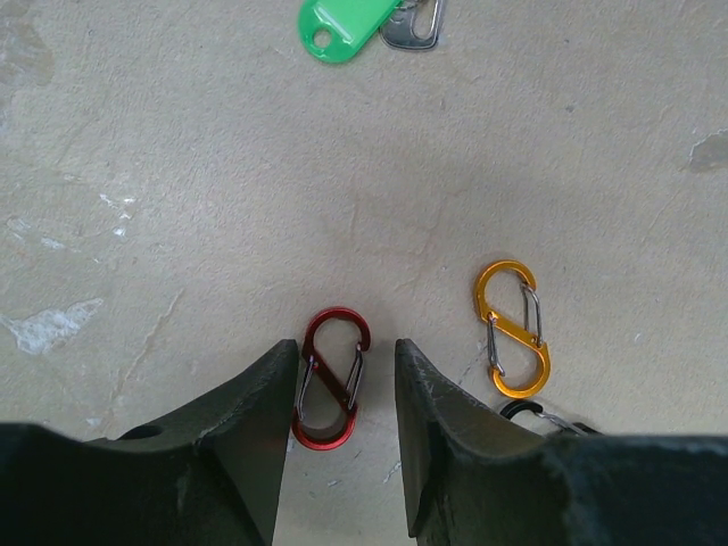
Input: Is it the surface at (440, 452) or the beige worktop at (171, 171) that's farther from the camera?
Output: the beige worktop at (171, 171)
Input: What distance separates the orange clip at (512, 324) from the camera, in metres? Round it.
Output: 0.16 m
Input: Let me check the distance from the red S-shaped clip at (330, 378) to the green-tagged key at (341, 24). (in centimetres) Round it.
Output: 12 cm
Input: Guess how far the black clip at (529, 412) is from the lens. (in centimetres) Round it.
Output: 17 cm
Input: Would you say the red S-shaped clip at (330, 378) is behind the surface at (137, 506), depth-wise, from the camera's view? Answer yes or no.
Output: yes
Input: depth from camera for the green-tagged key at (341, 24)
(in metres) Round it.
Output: 0.14 m
